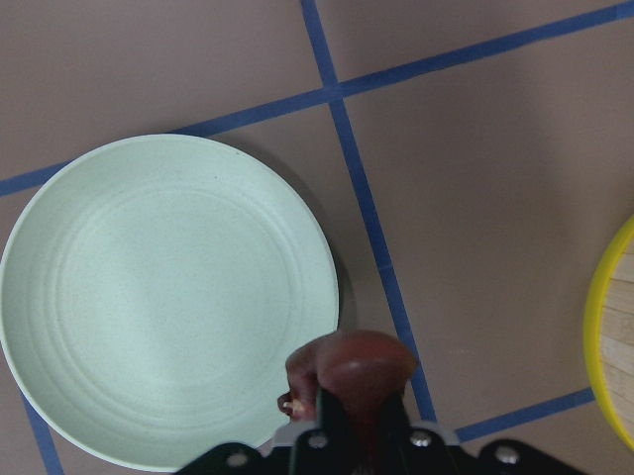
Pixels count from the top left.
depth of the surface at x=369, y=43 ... 11.6 in
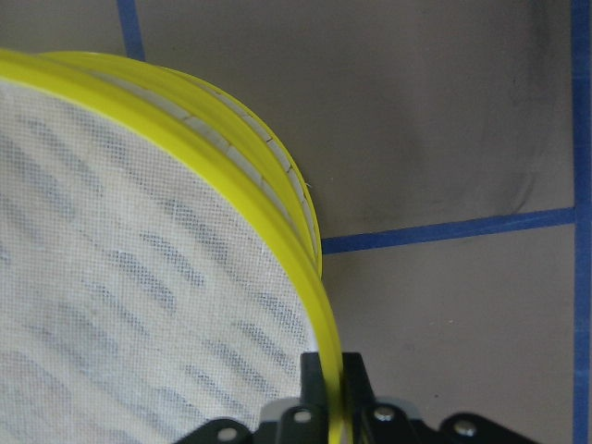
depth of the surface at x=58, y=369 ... 6.7 in
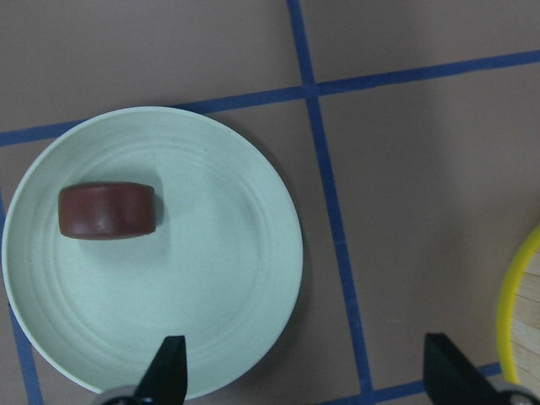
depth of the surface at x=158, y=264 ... 11.2 in
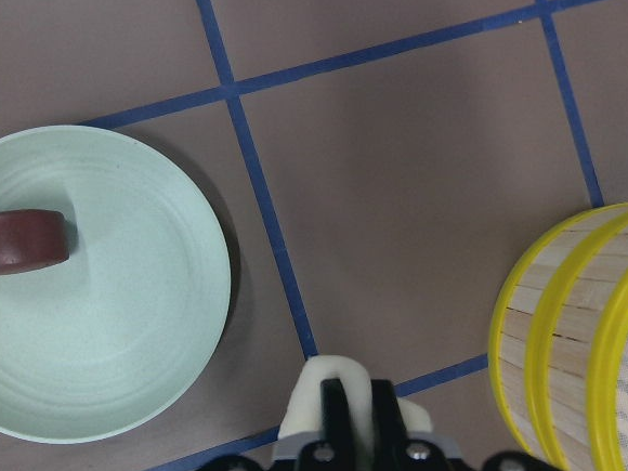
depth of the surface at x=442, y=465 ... 4.3 in
